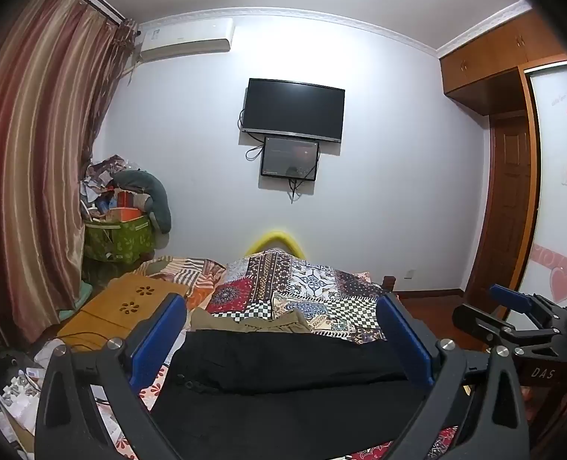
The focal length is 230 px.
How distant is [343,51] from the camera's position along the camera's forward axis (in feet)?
4.719

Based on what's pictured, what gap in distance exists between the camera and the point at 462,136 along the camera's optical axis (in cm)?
161.0

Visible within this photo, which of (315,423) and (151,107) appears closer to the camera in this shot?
(315,423)

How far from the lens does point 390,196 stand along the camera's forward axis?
5.651 feet

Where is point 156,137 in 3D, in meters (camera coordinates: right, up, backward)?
(-1.032, 0.754, -1.552)

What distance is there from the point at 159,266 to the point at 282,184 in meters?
1.035

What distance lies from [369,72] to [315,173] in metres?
1.040

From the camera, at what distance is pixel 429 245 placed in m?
1.837

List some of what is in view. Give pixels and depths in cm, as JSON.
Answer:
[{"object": "black pants", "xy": [280, 366], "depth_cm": 41.2}, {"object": "bed", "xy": [318, 288], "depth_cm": 86.9}, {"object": "olive garment", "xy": [264, 323], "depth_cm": 60.8}, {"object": "wooden lap tray", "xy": [131, 307], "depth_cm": 64.8}]

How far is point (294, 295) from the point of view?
2.646ft

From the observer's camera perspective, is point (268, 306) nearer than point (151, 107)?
Yes

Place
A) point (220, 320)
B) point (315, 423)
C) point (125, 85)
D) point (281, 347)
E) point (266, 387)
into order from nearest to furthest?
point (315, 423) → point (266, 387) → point (281, 347) → point (220, 320) → point (125, 85)

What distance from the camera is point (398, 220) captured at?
5.811ft

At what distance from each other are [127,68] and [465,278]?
4060 millimetres

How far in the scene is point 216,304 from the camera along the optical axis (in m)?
0.755

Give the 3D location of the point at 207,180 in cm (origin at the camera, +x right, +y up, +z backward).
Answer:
(-57.6, 37.4, -165.0)

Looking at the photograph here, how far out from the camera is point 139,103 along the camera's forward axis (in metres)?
1.476

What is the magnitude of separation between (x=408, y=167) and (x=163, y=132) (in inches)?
80.22
